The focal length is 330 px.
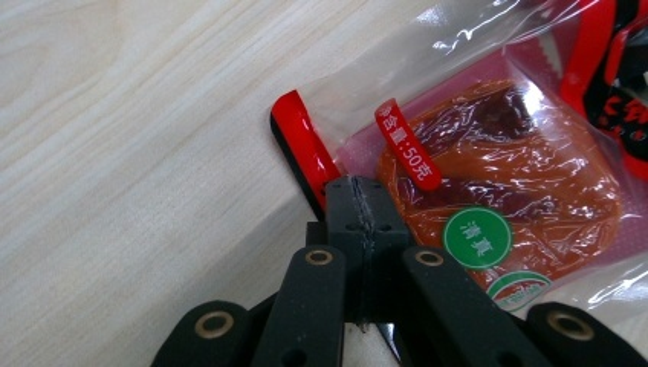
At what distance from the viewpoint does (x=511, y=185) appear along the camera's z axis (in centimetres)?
9.4

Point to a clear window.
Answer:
[488, 161]

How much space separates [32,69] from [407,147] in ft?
0.43

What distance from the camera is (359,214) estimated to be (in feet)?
0.27

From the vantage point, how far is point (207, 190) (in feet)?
0.37

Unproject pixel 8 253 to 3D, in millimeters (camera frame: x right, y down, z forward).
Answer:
(-96, 21, 100)

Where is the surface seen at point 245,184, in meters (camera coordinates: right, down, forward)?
(-0.027, 0.000, 0.116)

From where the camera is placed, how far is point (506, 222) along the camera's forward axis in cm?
9.3

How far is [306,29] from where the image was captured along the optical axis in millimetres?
137

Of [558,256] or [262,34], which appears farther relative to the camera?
[262,34]

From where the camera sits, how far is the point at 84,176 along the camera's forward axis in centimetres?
10.9

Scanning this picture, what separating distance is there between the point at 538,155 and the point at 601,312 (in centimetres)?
5.4

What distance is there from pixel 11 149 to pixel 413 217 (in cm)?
13.1

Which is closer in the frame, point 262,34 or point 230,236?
point 230,236

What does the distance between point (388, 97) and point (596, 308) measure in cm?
9.8

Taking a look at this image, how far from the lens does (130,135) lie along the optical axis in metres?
0.12

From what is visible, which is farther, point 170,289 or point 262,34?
point 262,34

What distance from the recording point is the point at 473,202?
94 millimetres
